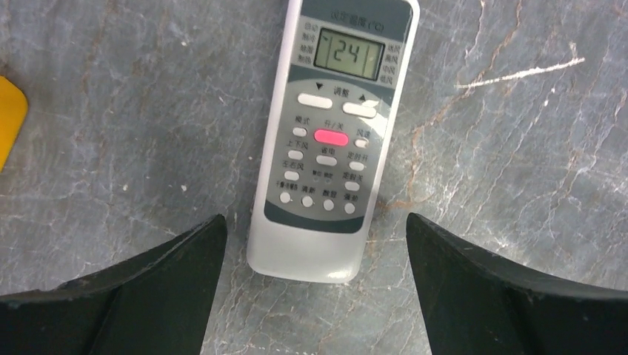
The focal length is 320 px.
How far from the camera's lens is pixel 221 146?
0.146m

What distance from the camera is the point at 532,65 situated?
0.156 metres

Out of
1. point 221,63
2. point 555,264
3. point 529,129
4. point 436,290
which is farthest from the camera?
point 555,264

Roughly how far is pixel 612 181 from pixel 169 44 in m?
0.237

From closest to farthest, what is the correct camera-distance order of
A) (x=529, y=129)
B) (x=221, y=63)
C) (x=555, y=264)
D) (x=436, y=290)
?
(x=436, y=290), (x=221, y=63), (x=529, y=129), (x=555, y=264)

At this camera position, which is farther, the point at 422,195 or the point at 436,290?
the point at 422,195

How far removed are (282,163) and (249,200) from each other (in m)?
0.031

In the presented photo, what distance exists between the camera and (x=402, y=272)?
172mm

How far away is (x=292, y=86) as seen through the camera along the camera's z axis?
0.129 meters

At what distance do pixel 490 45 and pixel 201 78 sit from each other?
0.443 feet

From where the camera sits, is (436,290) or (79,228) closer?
(436,290)

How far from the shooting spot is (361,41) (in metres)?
0.128

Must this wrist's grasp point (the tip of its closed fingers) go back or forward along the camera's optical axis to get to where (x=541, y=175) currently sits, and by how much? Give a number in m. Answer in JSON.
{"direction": "forward", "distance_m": 0.021}

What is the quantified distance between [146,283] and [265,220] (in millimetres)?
65

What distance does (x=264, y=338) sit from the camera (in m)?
0.170

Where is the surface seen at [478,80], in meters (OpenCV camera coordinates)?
(0.077, -0.048, 0.154)

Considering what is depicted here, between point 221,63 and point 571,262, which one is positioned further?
point 571,262

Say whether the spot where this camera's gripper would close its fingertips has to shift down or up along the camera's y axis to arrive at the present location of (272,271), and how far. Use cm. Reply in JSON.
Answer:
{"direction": "down", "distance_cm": 2.4}

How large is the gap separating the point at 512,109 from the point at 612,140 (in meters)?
0.063

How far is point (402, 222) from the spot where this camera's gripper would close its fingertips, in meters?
0.048

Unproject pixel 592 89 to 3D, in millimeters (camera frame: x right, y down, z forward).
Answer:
(141, -46, 163)

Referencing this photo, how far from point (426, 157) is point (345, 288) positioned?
0.080 meters

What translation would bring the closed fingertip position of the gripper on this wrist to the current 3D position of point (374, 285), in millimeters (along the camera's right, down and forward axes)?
(32, 39, 22)

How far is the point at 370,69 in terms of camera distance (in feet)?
0.430

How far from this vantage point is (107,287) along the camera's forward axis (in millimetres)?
68

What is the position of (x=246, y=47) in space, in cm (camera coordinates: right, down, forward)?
(-3.2, -5.7, 13.9)

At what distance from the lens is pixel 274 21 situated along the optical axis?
13.8 cm
